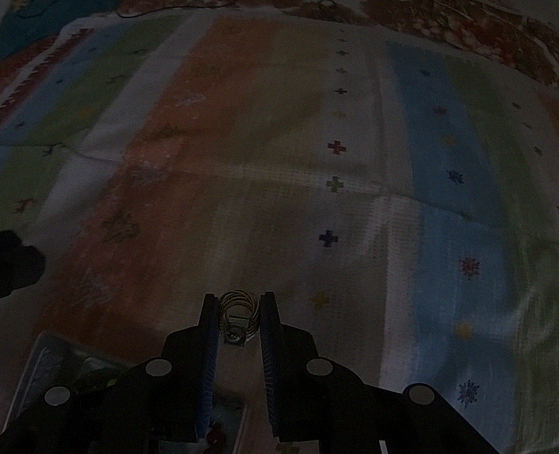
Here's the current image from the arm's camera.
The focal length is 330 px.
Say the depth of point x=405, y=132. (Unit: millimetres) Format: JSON {"estimate_mm": 367}
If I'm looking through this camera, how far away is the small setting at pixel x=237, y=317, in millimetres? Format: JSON {"estimate_mm": 120}
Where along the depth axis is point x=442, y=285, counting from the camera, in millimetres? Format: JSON {"estimate_mm": 264}
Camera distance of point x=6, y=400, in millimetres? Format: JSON {"estimate_mm": 176}
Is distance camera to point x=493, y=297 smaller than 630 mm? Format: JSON {"estimate": true}
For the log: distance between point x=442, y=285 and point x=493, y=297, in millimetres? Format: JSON {"estimate_mm": 59}
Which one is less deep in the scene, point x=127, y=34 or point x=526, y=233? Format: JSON {"estimate": "point x=526, y=233"}
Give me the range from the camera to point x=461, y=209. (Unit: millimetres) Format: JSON {"estimate_mm": 310}
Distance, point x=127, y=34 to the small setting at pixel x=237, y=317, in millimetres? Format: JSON {"estimate_mm": 638}
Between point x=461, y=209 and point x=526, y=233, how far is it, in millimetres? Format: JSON {"estimate_mm": 92}
